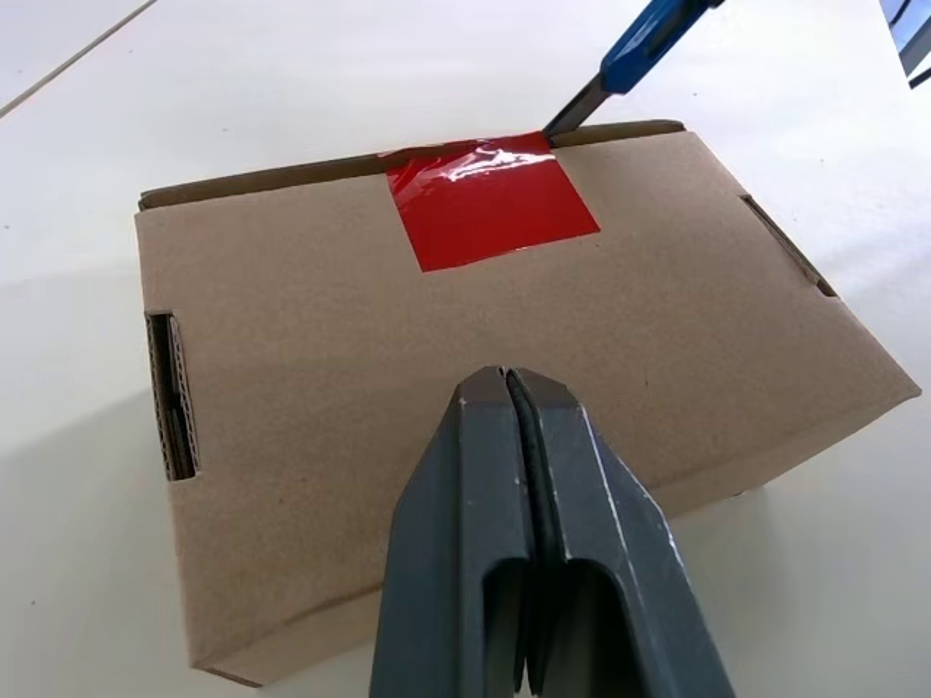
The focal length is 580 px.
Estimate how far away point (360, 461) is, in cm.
9.6
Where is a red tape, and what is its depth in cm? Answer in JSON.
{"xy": [496, 197], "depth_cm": 14.1}
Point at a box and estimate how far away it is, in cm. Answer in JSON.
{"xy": [312, 355], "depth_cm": 10.8}
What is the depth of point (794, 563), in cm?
14.6
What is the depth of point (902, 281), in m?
0.224
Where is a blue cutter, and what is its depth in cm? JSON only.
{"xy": [664, 22], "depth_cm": 15.5}
